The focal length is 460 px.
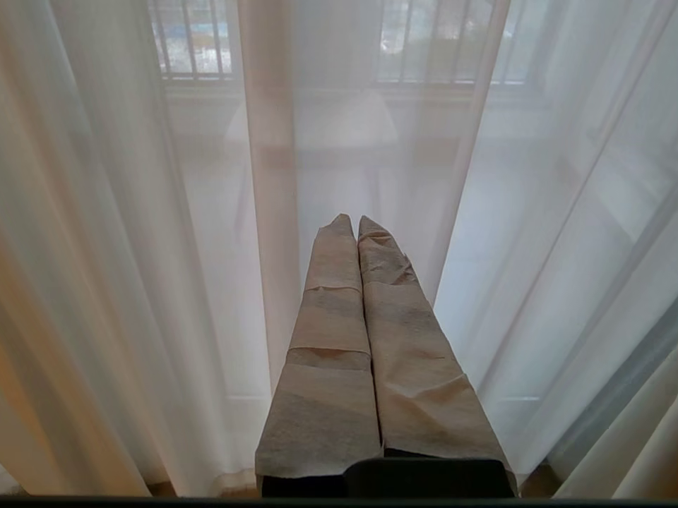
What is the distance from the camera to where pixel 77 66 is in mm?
479

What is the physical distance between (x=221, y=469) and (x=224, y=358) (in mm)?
367

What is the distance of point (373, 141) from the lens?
22.78 inches

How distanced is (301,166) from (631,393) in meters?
0.784

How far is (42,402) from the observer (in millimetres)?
683

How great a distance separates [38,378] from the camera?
662mm

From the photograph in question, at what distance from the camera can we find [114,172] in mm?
557

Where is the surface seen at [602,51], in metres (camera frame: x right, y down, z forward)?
(0.293, -0.225, 0.526)

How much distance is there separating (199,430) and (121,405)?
16.5cm

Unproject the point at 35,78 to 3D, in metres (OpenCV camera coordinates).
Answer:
(-0.325, -0.188, 0.475)

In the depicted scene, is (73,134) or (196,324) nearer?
(73,134)

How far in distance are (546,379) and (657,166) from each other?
469mm

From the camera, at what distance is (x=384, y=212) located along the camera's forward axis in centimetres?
64.4

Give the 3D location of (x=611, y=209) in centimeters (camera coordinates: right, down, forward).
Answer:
(37.8, -6.2, 65.8)

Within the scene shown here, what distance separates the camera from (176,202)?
1.950ft

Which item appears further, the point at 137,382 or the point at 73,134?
the point at 137,382

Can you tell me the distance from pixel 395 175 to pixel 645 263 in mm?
420

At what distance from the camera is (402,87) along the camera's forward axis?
0.537 meters

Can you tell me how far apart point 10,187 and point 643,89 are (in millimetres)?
755

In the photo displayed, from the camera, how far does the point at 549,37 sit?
513mm
